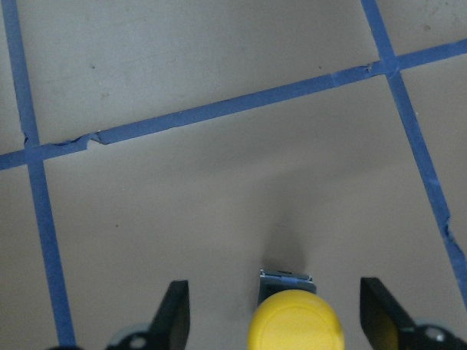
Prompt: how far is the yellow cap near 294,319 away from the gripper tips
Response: 1.5 centimeters

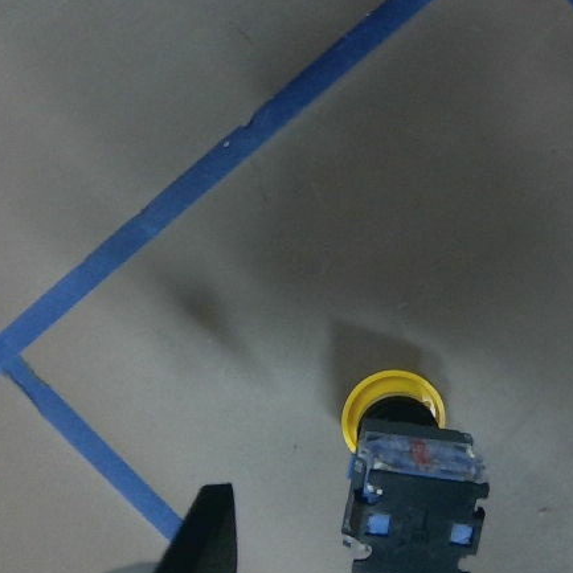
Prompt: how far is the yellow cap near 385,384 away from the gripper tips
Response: 6.4 centimeters

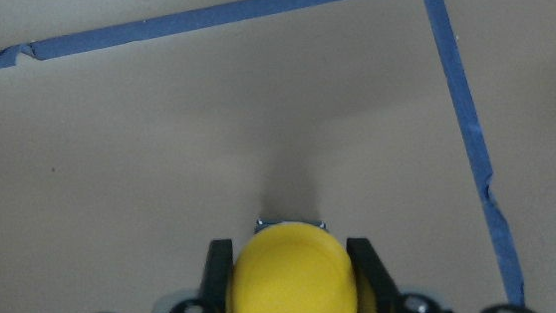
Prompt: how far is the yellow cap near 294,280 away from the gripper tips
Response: 2.1 centimeters

